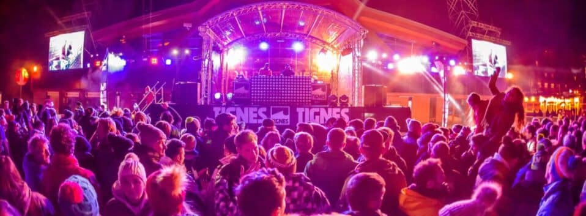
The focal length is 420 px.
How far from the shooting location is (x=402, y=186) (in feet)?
11.5

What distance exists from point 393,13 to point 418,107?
6.37 meters

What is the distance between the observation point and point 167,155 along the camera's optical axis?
393 centimetres

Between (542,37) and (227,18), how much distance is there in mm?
32266

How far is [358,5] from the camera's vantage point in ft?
79.5

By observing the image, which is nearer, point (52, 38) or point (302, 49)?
point (302, 49)

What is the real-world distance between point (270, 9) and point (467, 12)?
55.6 feet

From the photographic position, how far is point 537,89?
4203cm

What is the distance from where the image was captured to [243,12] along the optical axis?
588 inches

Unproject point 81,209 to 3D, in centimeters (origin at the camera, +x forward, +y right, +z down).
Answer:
(263, -132, 63)

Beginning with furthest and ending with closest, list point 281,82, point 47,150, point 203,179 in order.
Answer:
point 281,82, point 203,179, point 47,150

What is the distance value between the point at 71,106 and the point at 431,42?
23.6 meters

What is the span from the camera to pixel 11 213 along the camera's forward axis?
2.24 metres

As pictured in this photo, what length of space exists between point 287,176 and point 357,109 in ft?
34.3

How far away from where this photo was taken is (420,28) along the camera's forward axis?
1063 inches

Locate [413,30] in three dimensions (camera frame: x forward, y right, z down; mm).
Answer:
(26516, 7543, -4837)

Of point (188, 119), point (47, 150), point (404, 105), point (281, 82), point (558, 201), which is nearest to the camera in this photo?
point (558, 201)

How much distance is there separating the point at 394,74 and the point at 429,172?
24083 mm

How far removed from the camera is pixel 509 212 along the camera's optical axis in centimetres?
390

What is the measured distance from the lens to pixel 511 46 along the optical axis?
33.6 metres

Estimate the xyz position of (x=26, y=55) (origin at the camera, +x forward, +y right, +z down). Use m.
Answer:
(27.97, -17.63, -3.44)

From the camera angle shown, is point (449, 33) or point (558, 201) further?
point (449, 33)

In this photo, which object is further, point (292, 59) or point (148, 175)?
point (292, 59)
